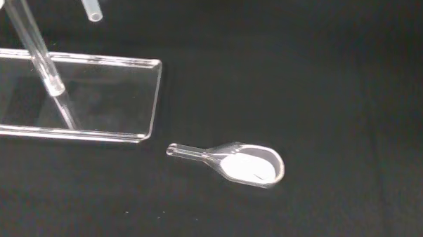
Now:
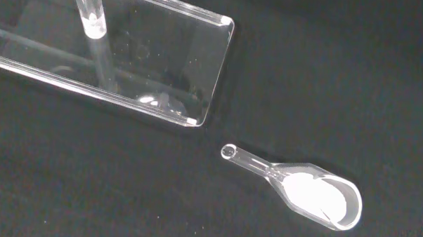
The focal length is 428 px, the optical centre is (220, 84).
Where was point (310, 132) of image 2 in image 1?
[235, 123]
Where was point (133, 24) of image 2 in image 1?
[85, 81]
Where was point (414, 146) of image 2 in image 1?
[318, 115]
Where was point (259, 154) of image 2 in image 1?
[197, 146]
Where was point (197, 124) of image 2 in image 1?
[145, 137]
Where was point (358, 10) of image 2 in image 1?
[254, 33]
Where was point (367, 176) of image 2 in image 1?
[285, 144]
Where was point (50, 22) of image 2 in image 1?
[21, 94]
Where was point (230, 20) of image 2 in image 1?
[158, 61]
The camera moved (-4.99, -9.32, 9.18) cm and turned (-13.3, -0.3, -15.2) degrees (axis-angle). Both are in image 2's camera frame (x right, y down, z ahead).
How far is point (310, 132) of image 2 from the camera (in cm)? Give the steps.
In image 1: (235, 123)
Lens distortion: small
Corrected for the turn = (235, 123) rotated by (13.3, 0.3, 15.2) degrees = (240, 27)
Disparity in y = 27 − 132 = -105 px
Pixels from centre = 27 − 84 = -57 px
Depth = (focal length × move down − pixels from centre × move ahead) ÷ disparity = (428 × (-9.32) − (-57) × 9.18) ÷ (-105) = (-3988.96 − (-523.26)) ÷ (-105) = -3465.7 ÷ (-105) = 33.0 cm
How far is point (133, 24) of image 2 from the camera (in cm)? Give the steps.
In image 1: (85, 81)
Lens distortion: small
Corrected for the turn = (85, 81) rotated by (13.3, 0.3, 15.2) degrees = (101, -56)
Disparity in y = -56 − 24 = -80 px
Pixels from centre = -56 − 84 = -140 px
Depth = (focal length × move down − pixels from centre × move ahead) ÷ disparity = (428 × (-9.32) − (-140) × 9.18) ÷ (-80) = (-3988.96 − (-1285.2)) ÷ (-80) = -2703.76 ÷ (-80) = 33.8 cm
